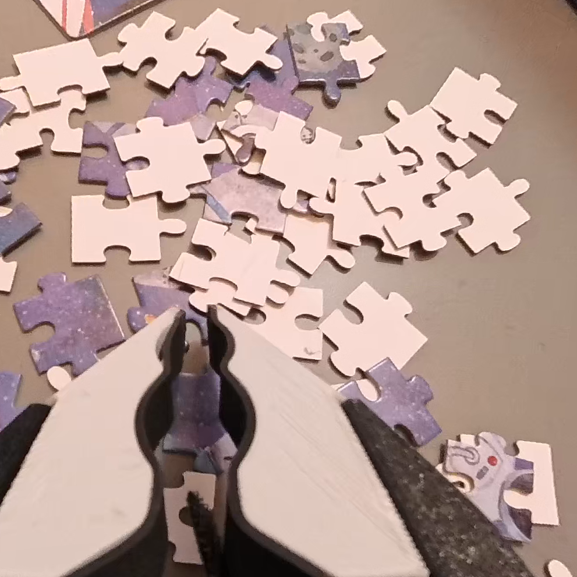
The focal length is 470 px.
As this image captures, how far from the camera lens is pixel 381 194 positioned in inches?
7.91

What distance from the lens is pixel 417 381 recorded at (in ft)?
0.571

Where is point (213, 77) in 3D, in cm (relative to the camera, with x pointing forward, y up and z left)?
(21.1, 8.6, 3.4)

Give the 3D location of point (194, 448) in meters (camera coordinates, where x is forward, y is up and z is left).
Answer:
(0.144, -0.053, 0.031)

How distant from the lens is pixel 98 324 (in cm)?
15.2

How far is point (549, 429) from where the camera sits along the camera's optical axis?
18.0 centimetres

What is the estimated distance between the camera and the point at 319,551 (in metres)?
0.064

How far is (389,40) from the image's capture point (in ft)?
0.796

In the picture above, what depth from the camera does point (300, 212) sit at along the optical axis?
0.190m

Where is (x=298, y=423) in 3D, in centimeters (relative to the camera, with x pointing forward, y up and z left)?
(8.8, -2.6, -0.1)

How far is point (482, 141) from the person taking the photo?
229 mm

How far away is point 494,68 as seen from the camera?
0.820 ft
